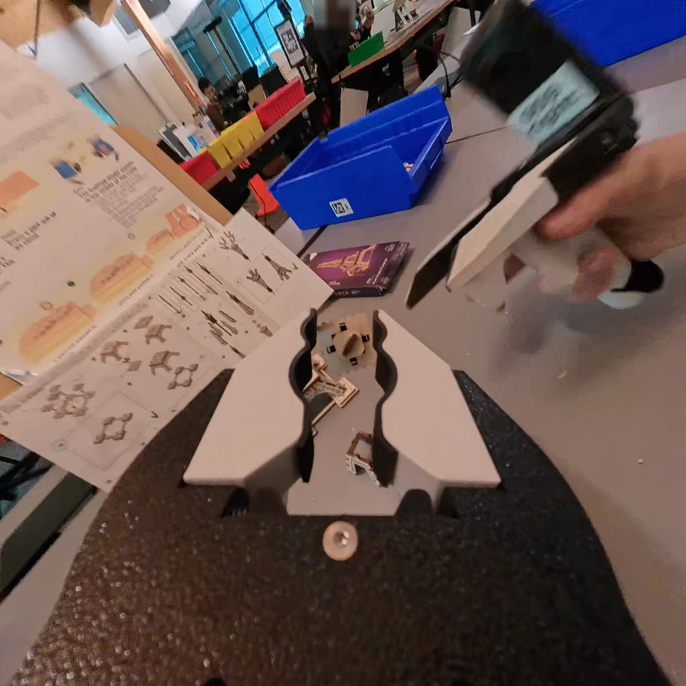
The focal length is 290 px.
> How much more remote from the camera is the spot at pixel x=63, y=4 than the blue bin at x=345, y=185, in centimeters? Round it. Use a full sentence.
The camera's distance to the spot at pixel x=63, y=4 is greater than its distance to the blue bin at x=345, y=185 by 402 cm.
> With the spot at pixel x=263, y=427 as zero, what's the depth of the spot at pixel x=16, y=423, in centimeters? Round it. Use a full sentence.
The front-to-back separation from the spot at pixel x=263, y=427 back to the spot at pixel x=16, y=423 is 18 cm.
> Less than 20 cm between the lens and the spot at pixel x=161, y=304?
No
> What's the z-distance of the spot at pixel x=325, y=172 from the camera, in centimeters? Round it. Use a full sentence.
The z-distance from the camera to the spot at pixel x=325, y=172 is 47 cm.
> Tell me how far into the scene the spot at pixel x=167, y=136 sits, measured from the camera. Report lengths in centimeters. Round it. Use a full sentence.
Measured from the camera, the spot at pixel x=167, y=136 is 267 cm away.
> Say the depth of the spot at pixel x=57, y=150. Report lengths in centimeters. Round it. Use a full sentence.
The photo places the spot at pixel x=57, y=150 at a depth of 34 cm.
